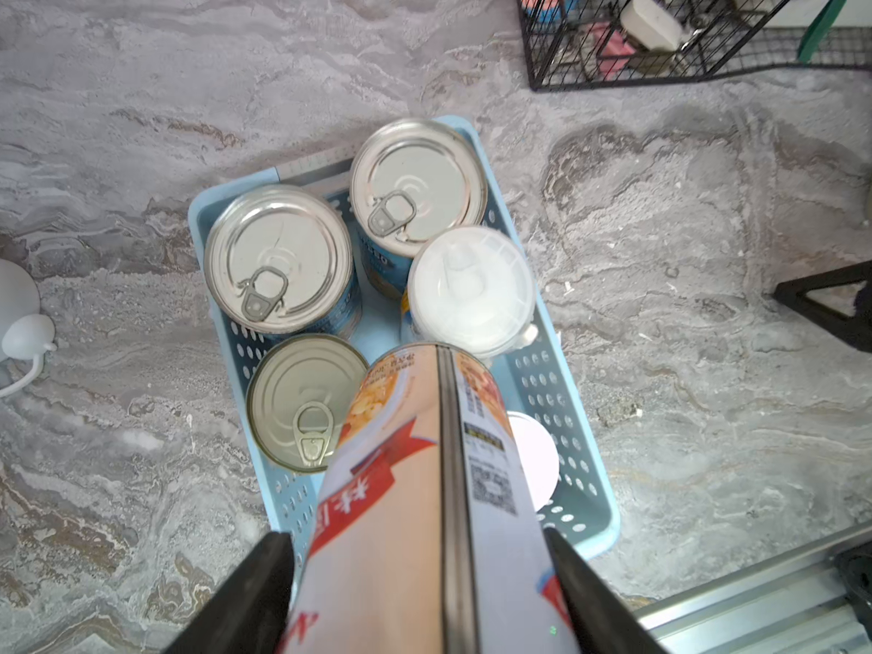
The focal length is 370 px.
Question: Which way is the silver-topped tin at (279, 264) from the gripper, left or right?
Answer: From what I can see, left.

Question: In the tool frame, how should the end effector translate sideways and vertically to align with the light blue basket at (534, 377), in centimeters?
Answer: The gripper should go 9.4 cm to the right and 6.8 cm down.

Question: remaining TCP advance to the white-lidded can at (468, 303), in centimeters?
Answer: 10.0 cm ahead.

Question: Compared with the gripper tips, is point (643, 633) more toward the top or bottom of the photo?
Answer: Point (643, 633) is nearer the bottom of the photo than the gripper tips.

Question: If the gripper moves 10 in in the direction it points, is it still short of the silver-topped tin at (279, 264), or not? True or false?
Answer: false

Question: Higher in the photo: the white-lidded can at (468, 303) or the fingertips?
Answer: The white-lidded can at (468, 303) is higher in the photo.

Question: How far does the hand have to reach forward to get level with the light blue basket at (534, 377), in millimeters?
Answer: 173 mm forward.

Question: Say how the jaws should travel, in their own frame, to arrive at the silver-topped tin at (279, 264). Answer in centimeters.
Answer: In the gripper's frame, the offset from the fingertips to the silver-topped tin at (279, 264) is 7.4 cm to the left, 2.7 cm up and 13.7 cm forward.

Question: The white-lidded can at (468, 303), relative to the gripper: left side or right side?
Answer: Going by the photo, right.

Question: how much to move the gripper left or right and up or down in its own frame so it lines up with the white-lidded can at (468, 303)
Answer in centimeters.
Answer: To line the gripper up with the white-lidded can at (468, 303) in its own frame, it should move 2.7 cm to the right and 2.0 cm up.

